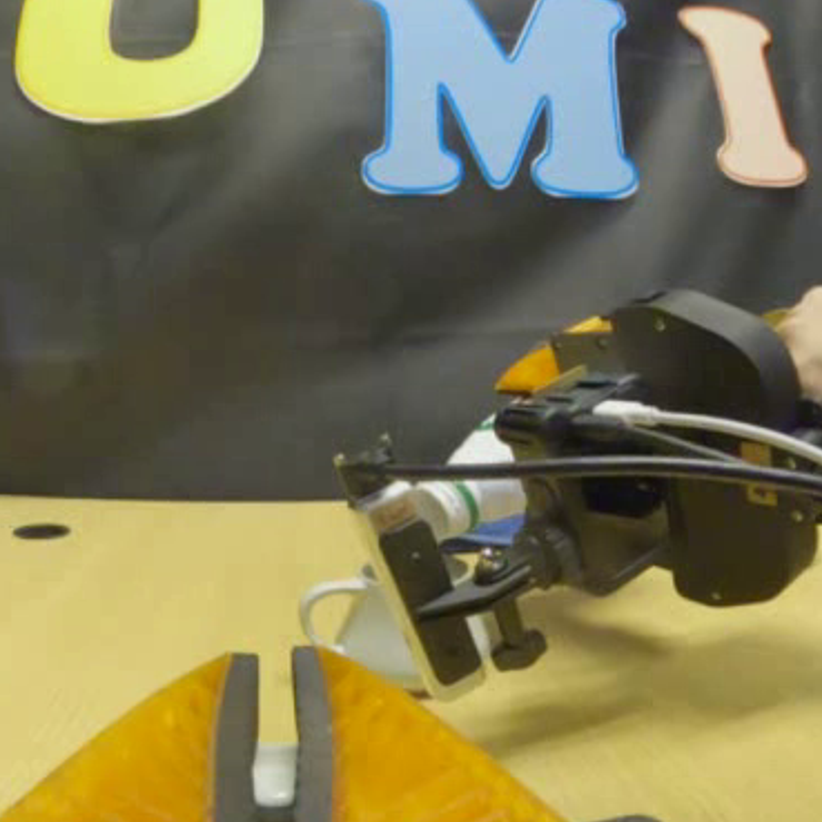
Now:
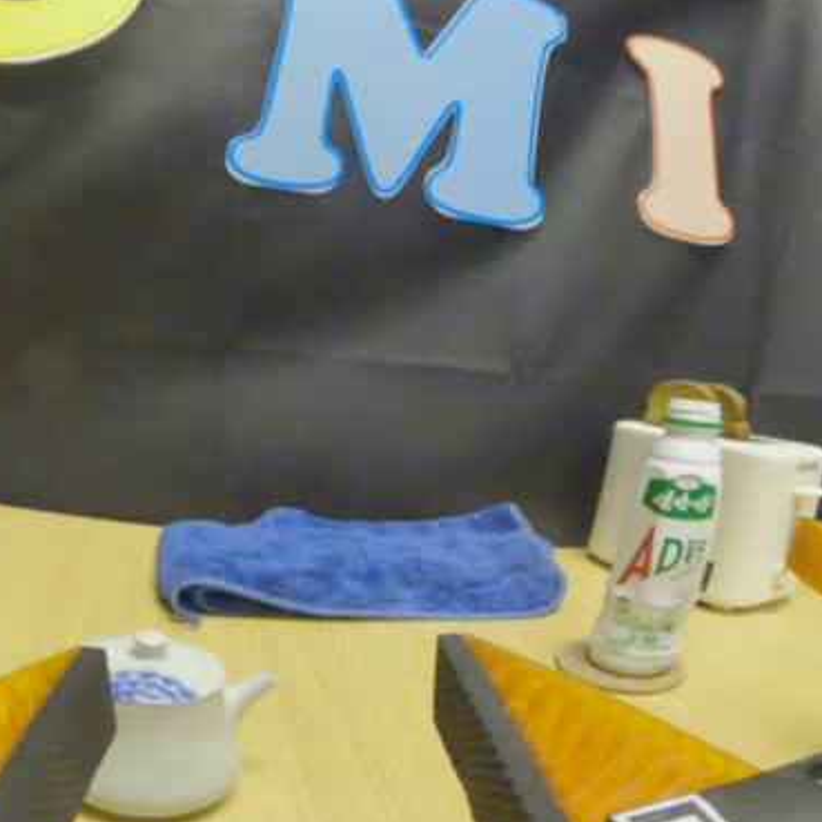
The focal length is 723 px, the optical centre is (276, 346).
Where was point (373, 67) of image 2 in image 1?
[469, 77]
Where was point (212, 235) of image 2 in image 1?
[360, 241]
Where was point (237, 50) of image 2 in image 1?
[351, 78]
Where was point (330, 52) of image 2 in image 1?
[431, 69]
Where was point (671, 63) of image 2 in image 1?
[721, 28]
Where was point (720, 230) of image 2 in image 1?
[794, 172]
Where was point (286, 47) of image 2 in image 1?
[394, 71]
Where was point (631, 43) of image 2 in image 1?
[682, 16]
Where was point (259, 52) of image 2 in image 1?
[371, 78]
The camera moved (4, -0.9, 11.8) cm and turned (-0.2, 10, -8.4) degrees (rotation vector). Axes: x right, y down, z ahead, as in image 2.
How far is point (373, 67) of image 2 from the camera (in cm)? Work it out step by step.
Match in image 1: (469, 77)
Lens distortion: too large to triangulate
Depth ≈ 69.7 cm
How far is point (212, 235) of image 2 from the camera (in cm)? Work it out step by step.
Match in image 1: (360, 241)
Lens distortion: too large to triangulate
Depth ≈ 69.7 cm
